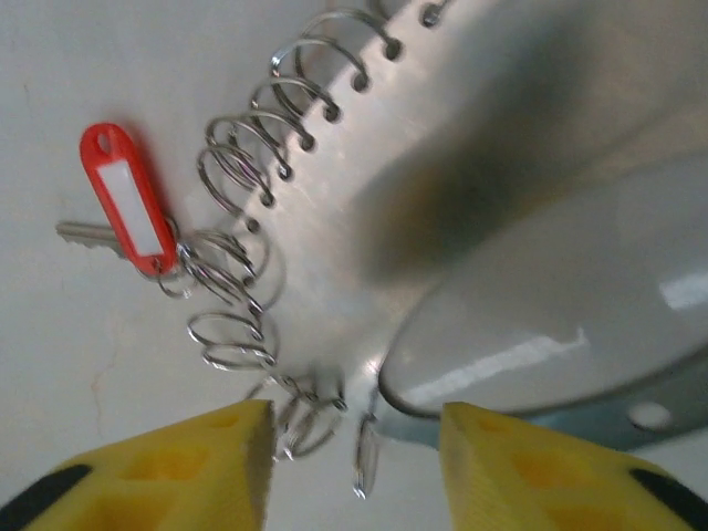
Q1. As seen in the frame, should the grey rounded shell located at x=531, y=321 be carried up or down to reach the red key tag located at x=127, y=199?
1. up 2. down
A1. 1

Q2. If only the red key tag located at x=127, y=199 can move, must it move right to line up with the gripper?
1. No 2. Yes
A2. 2

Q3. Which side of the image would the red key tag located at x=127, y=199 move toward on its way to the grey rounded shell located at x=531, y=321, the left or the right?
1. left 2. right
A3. 2

